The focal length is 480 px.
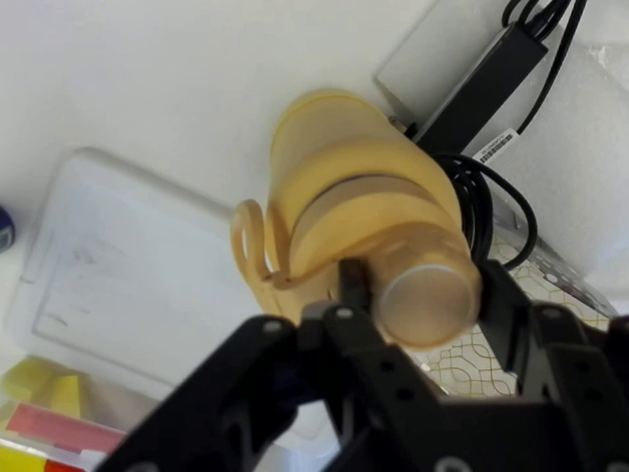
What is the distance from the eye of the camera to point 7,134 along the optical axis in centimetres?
37.7

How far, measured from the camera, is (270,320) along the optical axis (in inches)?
4.72

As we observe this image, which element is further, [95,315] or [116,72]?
[95,315]

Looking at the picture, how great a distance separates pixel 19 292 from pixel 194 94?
231 mm

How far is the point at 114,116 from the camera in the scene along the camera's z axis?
373mm

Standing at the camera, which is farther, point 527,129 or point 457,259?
point 527,129

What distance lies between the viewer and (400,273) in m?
0.15

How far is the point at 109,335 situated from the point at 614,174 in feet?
1.46

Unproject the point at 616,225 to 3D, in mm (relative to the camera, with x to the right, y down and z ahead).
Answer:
(250, -9, 391)

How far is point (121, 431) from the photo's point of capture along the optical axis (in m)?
0.42

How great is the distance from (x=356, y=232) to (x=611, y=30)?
1.039ft

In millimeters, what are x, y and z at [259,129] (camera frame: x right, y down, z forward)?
(-43, -83, 377)

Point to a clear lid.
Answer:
(136, 269)

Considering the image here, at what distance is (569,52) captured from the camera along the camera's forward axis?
34.6cm

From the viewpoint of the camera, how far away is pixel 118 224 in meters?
0.40

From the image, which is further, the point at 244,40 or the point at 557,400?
the point at 244,40

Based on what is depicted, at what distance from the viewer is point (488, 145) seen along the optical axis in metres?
0.37

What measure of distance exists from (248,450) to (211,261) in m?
0.32
